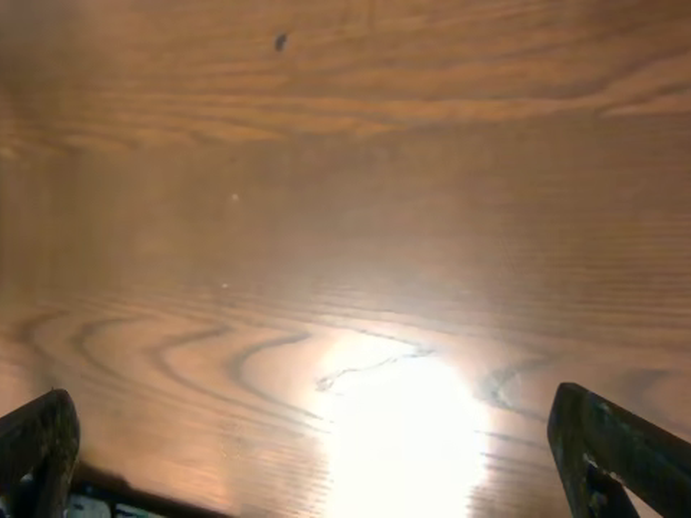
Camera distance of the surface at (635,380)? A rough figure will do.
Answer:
Approximately 36 cm
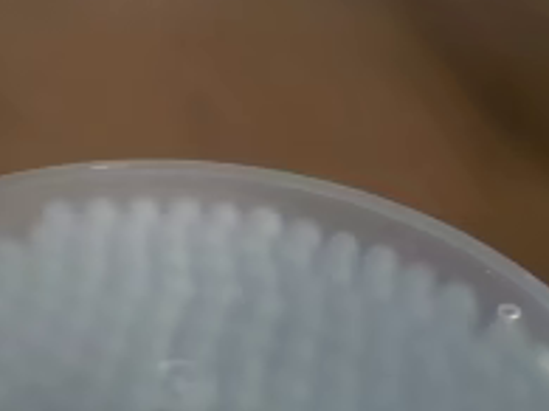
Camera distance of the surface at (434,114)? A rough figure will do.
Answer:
Approximately 74 cm
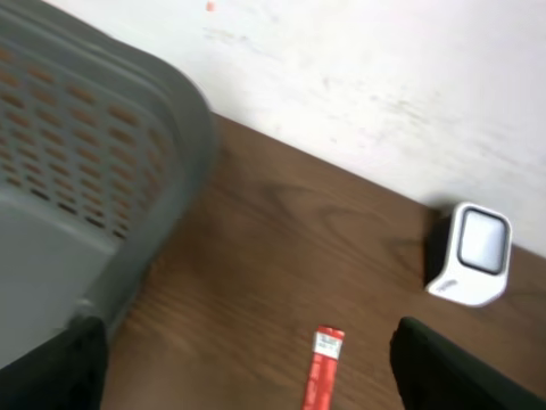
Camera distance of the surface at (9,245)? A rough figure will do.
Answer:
Approximately 38 cm
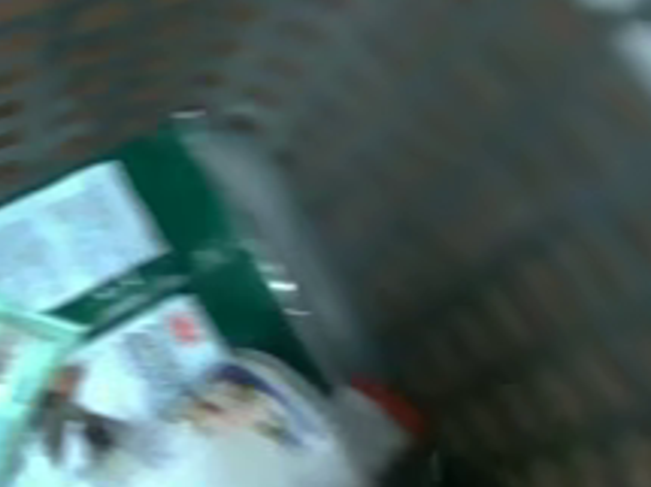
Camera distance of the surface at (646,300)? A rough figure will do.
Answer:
Approximately 34 cm
